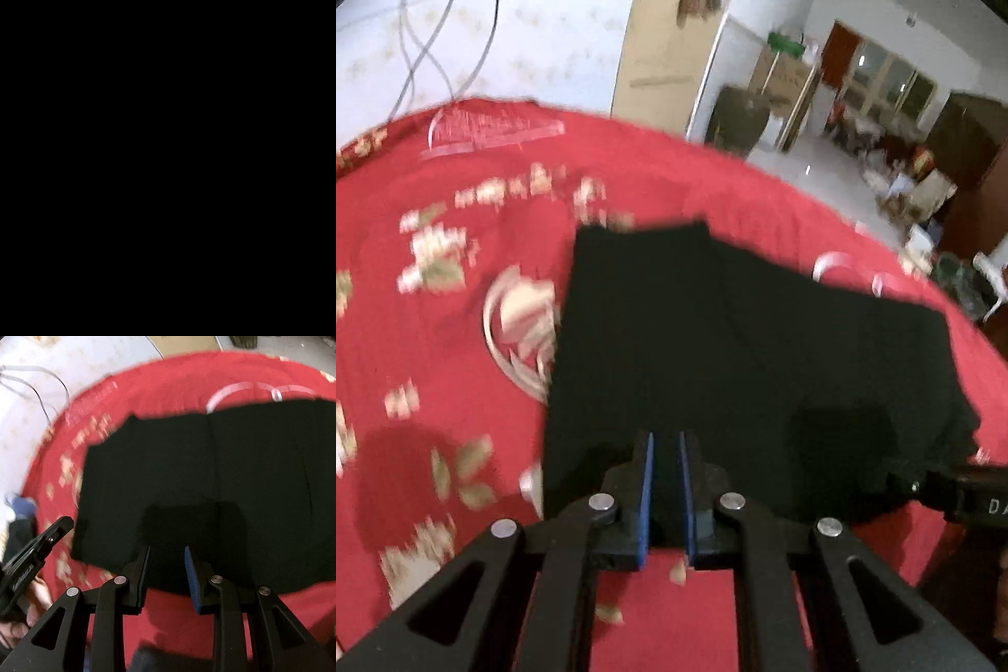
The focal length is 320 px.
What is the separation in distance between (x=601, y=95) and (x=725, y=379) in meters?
0.888

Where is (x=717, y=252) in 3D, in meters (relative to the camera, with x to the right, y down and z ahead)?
(0.035, -0.065, 0.238)

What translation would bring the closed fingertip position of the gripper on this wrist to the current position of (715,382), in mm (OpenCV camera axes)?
(29, -16, 51)

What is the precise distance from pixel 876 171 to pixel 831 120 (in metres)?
1.356

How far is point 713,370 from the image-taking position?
183 mm

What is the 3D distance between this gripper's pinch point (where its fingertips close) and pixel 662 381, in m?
0.048

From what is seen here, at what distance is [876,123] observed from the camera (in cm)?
307.2

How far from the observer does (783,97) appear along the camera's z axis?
1.948m

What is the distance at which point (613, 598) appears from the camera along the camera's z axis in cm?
11.0

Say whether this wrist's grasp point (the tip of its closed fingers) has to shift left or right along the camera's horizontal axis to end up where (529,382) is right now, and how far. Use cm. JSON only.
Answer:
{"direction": "left", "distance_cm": 7.3}

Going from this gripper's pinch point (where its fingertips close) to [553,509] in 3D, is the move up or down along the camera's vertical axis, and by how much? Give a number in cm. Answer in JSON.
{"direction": "down", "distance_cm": 3.7}

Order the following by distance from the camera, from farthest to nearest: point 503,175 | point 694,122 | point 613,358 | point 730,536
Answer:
point 694,122 → point 503,175 → point 613,358 → point 730,536

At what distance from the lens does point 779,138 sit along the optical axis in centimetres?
219.5

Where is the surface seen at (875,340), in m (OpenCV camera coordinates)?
(0.175, 0.002, 0.234)

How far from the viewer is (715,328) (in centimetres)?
20.0

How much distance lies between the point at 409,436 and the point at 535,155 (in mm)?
309

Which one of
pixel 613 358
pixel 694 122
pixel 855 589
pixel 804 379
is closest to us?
pixel 855 589

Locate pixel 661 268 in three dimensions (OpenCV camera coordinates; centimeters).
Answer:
(-0.8, -4.7, 21.7)

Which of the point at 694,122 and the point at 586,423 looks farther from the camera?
the point at 694,122

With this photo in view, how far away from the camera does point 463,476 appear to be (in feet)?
0.401

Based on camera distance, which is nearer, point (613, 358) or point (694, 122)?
point (613, 358)

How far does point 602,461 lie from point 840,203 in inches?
101.10

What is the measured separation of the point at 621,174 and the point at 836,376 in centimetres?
27.2

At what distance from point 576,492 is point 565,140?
382 mm

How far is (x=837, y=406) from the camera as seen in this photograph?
190 mm

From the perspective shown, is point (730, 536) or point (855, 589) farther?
point (730, 536)

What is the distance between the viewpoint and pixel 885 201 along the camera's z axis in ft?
7.376
